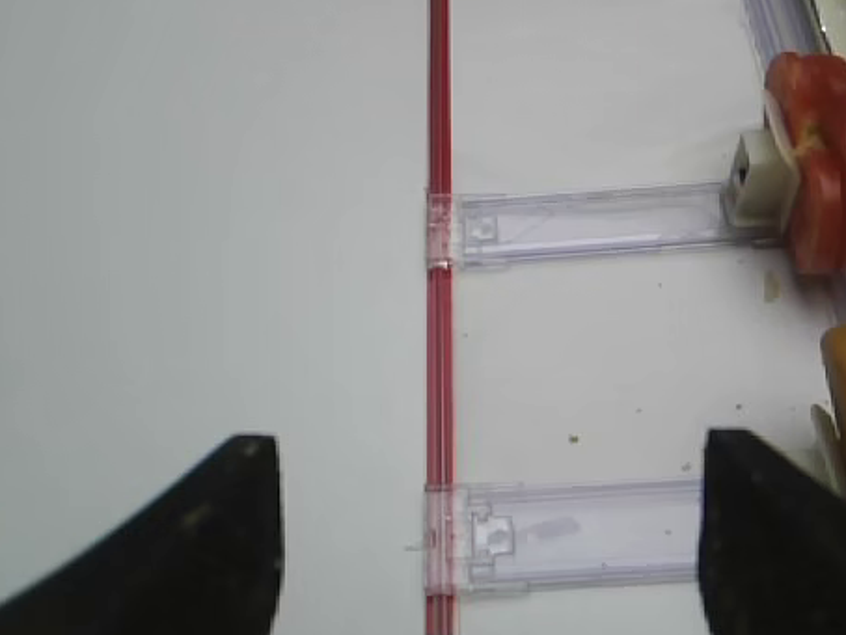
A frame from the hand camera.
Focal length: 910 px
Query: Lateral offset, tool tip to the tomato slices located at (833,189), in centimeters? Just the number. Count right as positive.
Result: 12.8
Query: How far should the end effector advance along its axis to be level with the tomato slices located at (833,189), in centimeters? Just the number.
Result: 21.8
